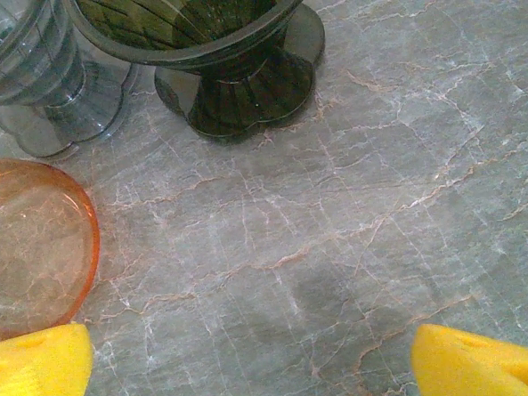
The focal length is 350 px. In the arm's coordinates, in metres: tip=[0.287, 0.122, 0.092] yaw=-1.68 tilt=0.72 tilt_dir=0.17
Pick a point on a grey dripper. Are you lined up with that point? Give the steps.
Grey dripper: pixel (33, 81)
Where the gripper would land if it went straight down: (289, 320)
Error right in the picture: about -0.111 m
Error up in the picture: about 0.110 m
Picture right, in the arm's axes = (cos(yaw), sin(yaw)) = (cos(-1.68), sin(-1.68)) = (-0.109, -0.994)
Picture up, in the arm's axes = (-sin(yaw), cos(yaw)) = (0.994, -0.109)
Move = error right * picture right + error up * picture up = -0.111 * (-0.109, -0.994) + 0.110 * (0.994, -0.109) = (0.121, 0.098) m
Goal = tip + move = (0.287, 0.122) + (0.121, 0.098) = (0.408, 0.220) m
Distance to move = sqrt(0.121^2 + 0.098^2) = 0.156 m
Lined up (within 0.02 m)? 0.156 >= 0.02, so no
